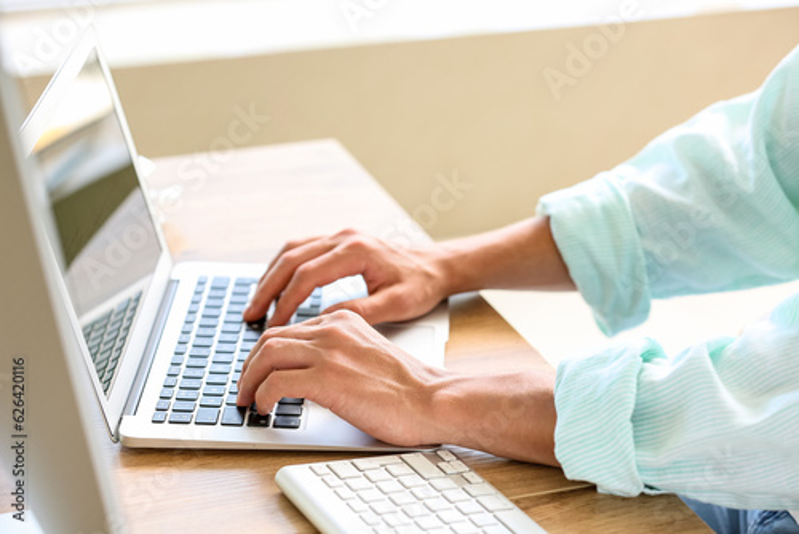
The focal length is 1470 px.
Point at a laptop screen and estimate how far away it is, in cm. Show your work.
Location: (93, 197)
Edges: (90, 56), (109, 302)
Apparent span = √((109 − 90)² + (302 − 56)²) = 247 px
True span ≈ 23.5 cm
Depth = focal length × true span ÷ apparent span = 1470 × 23.5 ÷ 247 = 139.9 cm
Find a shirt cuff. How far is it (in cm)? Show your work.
Location: (601, 250)
Edges: (577, 186), (630, 326)
Apparent span = √((630 − 577)² + (326 − 186)²) = 150 px
True span ≈ 15.8 cm
Depth = focal length × true span ÷ apparent span = 1470 × 15.8 ÷ 150 = 154.8 cm
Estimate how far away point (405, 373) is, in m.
1.29
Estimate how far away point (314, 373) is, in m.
1.27
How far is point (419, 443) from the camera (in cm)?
126.2
